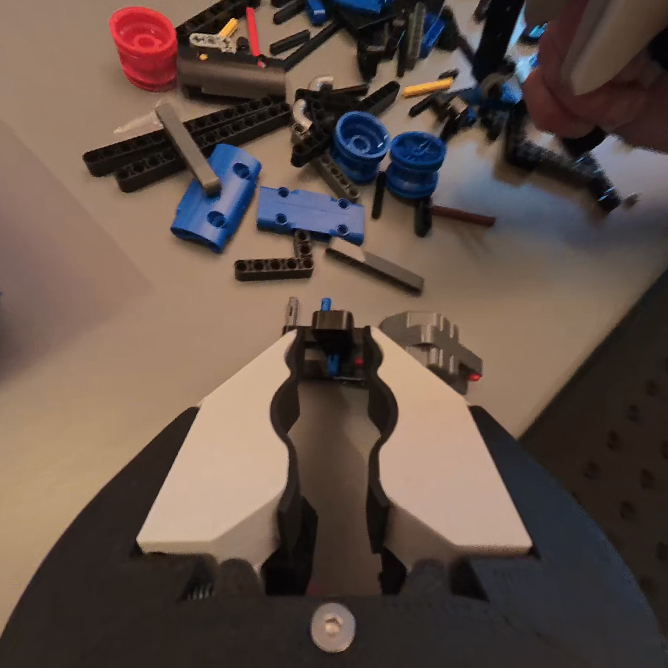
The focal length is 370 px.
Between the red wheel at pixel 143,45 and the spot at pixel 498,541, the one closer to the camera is the spot at pixel 498,541.
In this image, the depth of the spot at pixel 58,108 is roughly 19.8 cm.
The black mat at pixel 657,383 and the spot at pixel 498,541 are 19.6 cm apart.
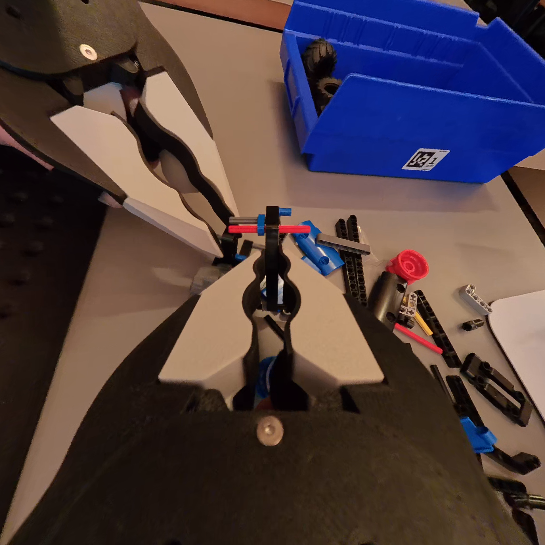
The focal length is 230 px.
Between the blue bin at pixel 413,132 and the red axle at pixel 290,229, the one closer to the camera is the red axle.
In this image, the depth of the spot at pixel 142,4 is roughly 35.6 cm.
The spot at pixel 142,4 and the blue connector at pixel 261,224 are 49.0 cm apart.
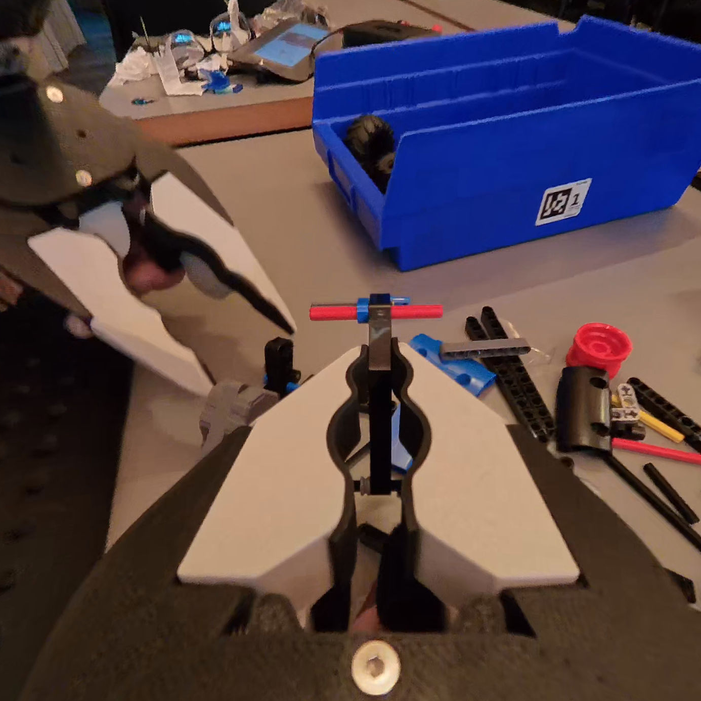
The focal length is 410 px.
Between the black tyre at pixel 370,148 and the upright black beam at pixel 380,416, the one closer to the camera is the upright black beam.
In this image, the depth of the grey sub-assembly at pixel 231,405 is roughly 18.6 cm.
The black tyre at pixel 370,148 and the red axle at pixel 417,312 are 30.8 cm apart.
